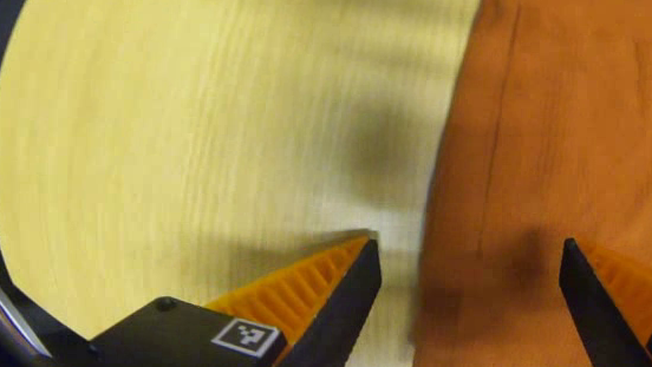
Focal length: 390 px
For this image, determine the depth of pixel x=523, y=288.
The picture puts pixel x=523, y=288 at a depth of 14.1cm.
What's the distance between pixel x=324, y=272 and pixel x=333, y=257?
From pixel x=324, y=272 to pixel x=333, y=257 it is 0.9cm.
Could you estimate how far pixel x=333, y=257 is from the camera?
From the viewpoint of this photo, pixel x=333, y=257 is 13.2cm away.
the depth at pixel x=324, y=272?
Pixel x=324, y=272 lies at roughly 12.4cm from the camera.
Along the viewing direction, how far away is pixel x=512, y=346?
Seen from the camera, pixel x=512, y=346 lies at a depth of 14.3cm.
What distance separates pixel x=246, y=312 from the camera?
Looking through the camera, pixel x=246, y=312 is about 10.3cm away.
